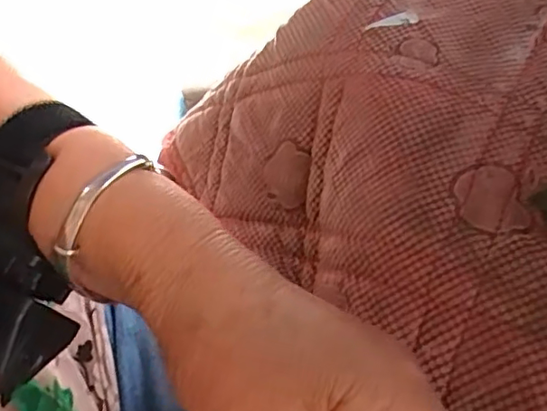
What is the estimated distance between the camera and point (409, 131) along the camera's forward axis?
0.886ft

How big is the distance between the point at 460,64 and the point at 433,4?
0.053 meters

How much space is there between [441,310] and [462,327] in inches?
0.41

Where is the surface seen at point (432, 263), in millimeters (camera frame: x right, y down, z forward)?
(67, 25, 238)

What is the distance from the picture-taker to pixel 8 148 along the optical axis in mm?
208

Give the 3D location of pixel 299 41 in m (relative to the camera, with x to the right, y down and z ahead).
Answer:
(0.017, -0.104, 0.355)

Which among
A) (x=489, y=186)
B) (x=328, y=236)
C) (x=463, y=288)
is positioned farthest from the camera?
(x=328, y=236)

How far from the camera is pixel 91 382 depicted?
292 mm

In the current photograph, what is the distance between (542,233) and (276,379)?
0.144 metres

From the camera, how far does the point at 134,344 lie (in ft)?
1.005

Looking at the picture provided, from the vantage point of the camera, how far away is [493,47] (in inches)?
12.03

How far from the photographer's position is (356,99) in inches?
11.74

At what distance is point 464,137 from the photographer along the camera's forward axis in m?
0.267

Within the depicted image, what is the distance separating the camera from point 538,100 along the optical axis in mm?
287

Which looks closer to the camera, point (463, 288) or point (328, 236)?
point (463, 288)

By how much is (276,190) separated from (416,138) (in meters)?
0.097

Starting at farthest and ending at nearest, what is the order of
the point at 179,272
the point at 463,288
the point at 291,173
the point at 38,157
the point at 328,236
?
1. the point at 291,173
2. the point at 328,236
3. the point at 463,288
4. the point at 38,157
5. the point at 179,272

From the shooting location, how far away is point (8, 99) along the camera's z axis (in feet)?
0.719

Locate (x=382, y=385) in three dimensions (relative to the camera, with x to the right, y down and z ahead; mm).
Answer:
(31, 51, 161)

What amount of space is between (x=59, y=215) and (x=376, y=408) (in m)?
0.126

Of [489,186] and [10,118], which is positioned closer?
[10,118]

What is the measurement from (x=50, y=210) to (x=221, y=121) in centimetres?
20.2

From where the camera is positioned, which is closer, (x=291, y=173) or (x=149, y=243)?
(x=149, y=243)
